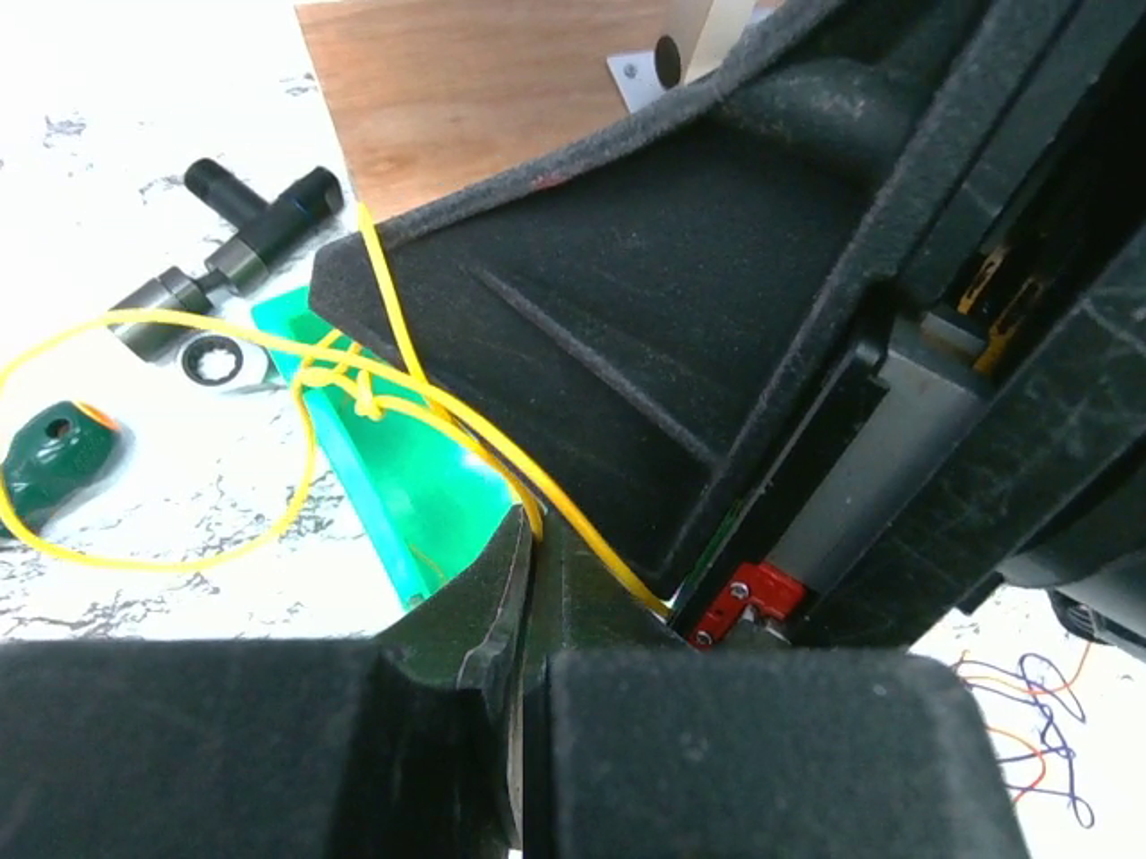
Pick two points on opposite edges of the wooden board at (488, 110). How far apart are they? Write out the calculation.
True size ≈ 16.9 cm
Opposite edges: (330, 110), (624, 110)
Apparent size = 624 − 330 = 294 px
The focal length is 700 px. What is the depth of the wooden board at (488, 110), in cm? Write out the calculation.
Distance from the camera = focal length × true size ÷ apparent size = 700 × 16.9 ÷ 294 = 40.2 cm
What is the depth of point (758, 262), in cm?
8.5
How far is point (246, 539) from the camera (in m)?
0.314
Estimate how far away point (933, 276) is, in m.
0.065
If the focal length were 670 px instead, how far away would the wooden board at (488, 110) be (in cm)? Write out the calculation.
Distance from the camera = focal length × true size ÷ apparent size = 670 × 16.9 ÷ 294 = 38.5 cm
